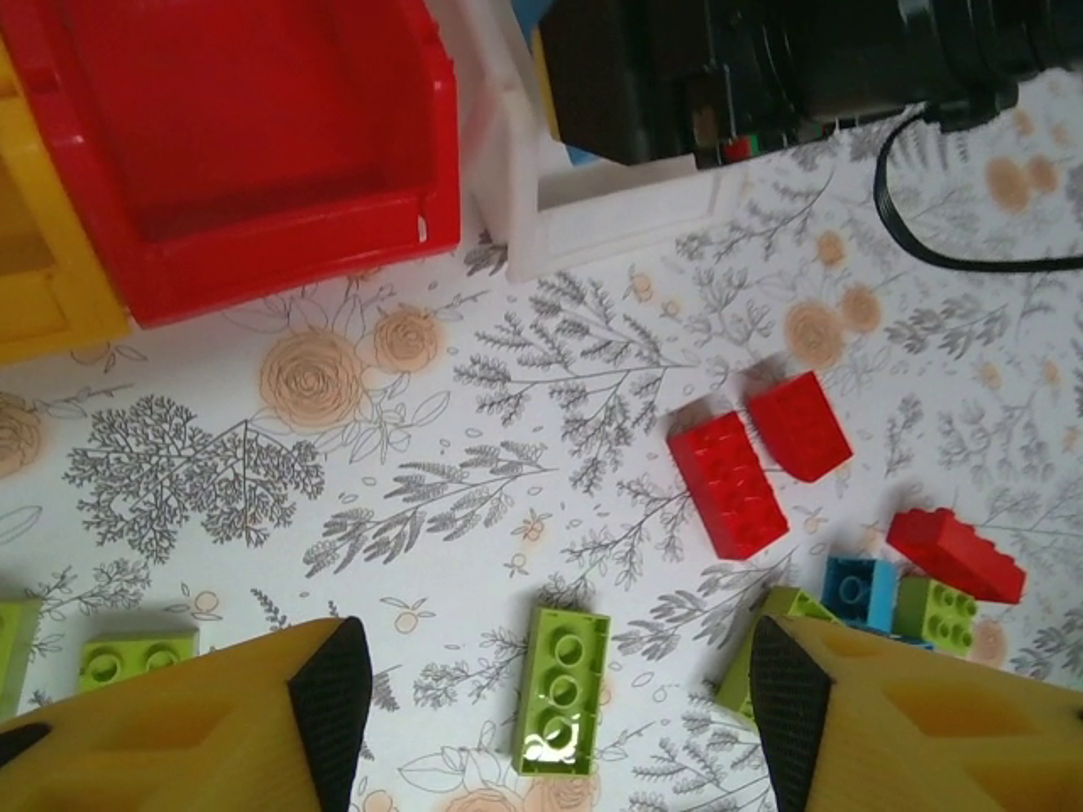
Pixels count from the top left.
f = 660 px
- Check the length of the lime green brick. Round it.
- Maybe 6 centimeters.
